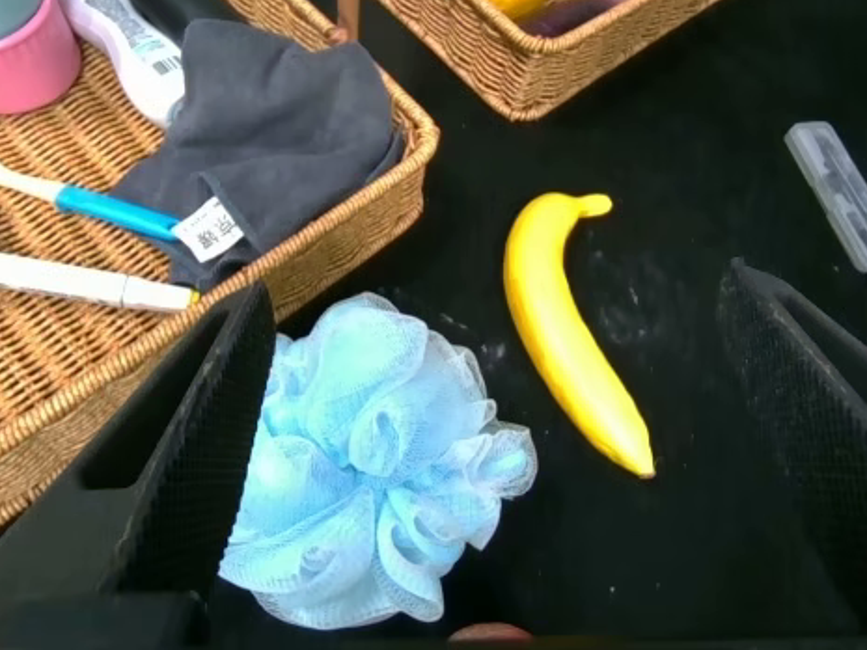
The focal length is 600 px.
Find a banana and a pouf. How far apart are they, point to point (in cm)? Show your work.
Banana: at (571, 330), depth ≈ 34.1 cm
Pouf: at (370, 459), depth ≈ 22.6 cm
Offset across the image ≈ 10.9 cm
Depth offset = 34.1 - 22.6 = 11.5 cm
Straight-line distance = √(offset across the image² + depth offset²) = √(10.9² + 11.5²) = 15.8 cm
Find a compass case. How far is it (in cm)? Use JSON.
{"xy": [843, 190], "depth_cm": 44.2}
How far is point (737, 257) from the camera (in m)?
0.417
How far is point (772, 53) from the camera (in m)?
0.513
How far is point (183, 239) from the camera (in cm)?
31.8
